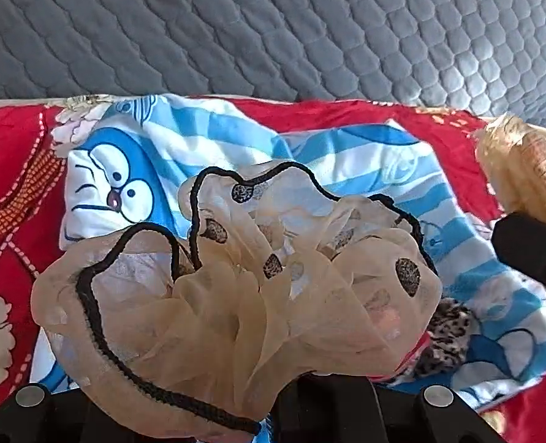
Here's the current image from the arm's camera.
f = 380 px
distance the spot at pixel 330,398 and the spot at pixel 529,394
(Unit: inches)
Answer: roughly 10in
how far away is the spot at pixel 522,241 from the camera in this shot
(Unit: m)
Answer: Around 0.11m.
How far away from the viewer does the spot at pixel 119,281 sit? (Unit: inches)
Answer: The spot at pixel 119,281 sits about 3in away.
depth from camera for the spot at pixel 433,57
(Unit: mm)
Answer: 571mm from the camera.
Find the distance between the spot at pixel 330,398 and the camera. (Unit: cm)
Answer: Estimated at 7cm.
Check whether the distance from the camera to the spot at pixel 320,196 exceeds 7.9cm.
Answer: Yes
